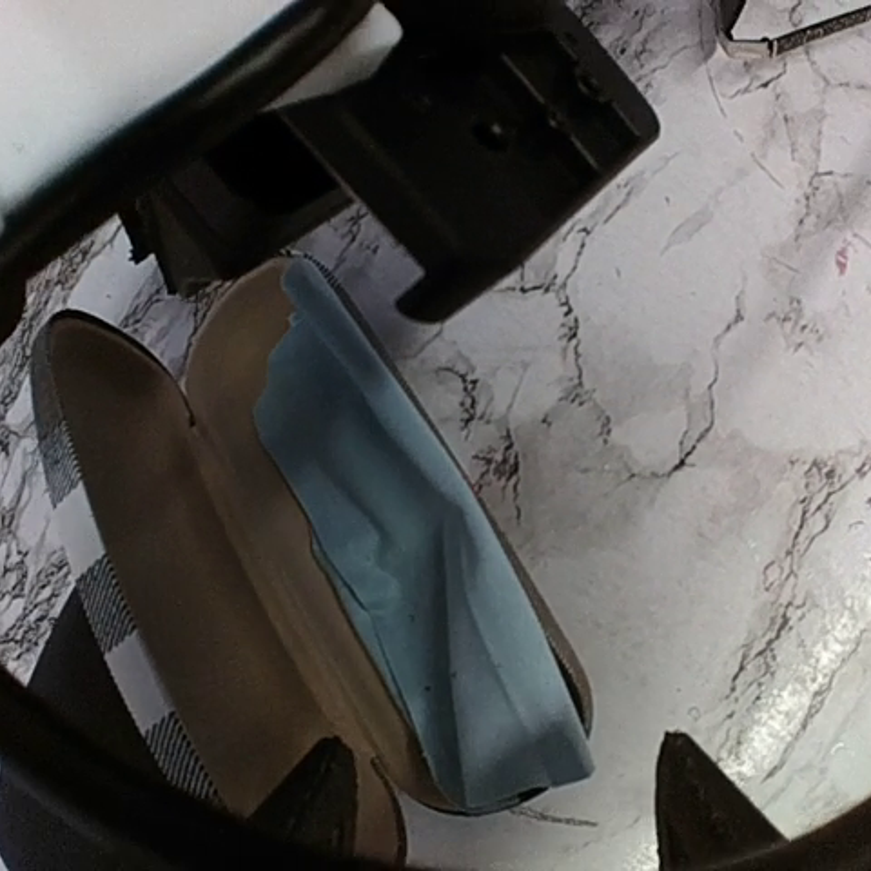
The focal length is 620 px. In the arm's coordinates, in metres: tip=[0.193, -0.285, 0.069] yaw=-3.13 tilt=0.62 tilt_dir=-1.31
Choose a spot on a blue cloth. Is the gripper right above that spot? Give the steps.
Blue cloth: at (411, 552)
Spot straight below the gripper: (524, 730)
Offset right in the picture ≈ -0.033 m
Offset up in the picture ≈ 0.037 m
Picture right, in the arm's axes = (cos(yaw), sin(yaw)) = (cos(-3.13), sin(-3.13)) = (-1.000, -0.012)
Picture up, in the arm's axes = (-sin(yaw), cos(yaw)) = (0.012, -1.000)
Move = offset right × picture right + offset up × picture up = -0.033 × (-1.000, -0.012) + 0.037 × (0.012, -1.000) = (0.033, -0.037) m
New position = tip + move = (0.193, -0.285) + (0.033, -0.037) = (0.226, -0.322) m
Distance to move = √(0.033² + (-0.037)²) = 0.050 m
Lined up (within 0.02 m)? 0.050 ≥ 0.02, so no
